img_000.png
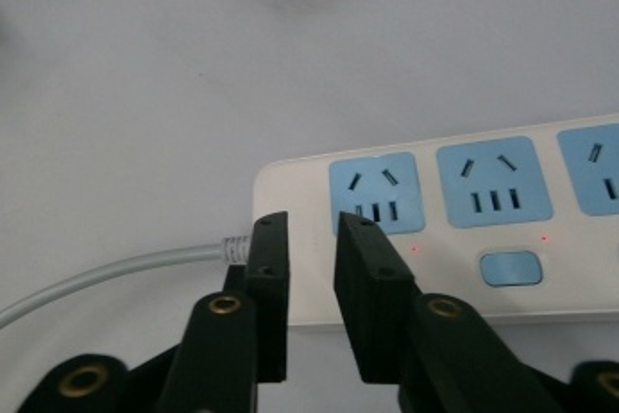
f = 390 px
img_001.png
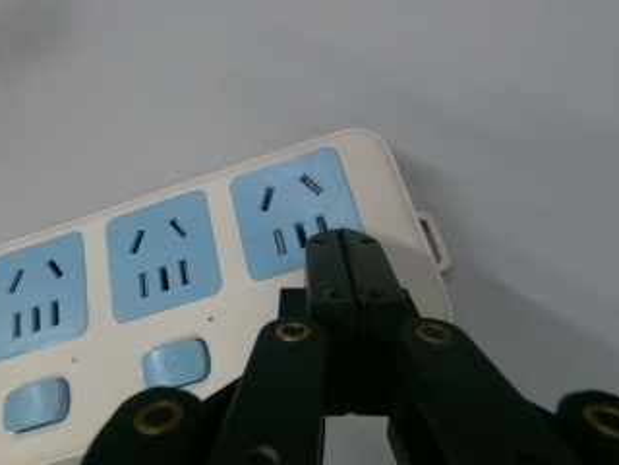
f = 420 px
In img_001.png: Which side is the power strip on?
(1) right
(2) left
(2) left
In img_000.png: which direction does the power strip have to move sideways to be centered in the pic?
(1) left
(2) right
(1) left
